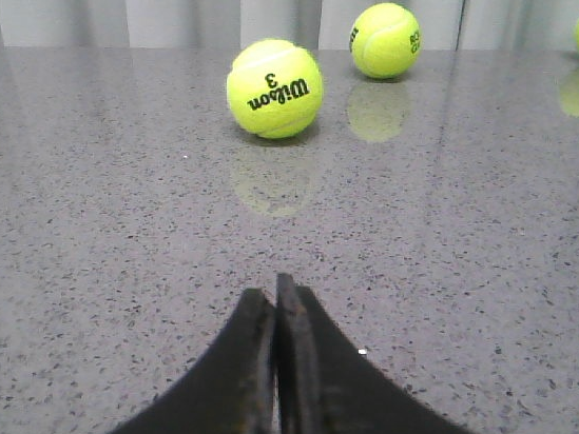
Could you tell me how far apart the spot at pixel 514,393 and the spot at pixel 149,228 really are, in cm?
18.4

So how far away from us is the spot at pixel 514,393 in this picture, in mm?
181

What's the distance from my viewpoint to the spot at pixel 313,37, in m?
0.633

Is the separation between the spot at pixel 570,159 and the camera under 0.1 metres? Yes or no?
No

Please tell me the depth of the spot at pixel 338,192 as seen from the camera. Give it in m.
0.308

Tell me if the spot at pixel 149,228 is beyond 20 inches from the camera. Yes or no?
No

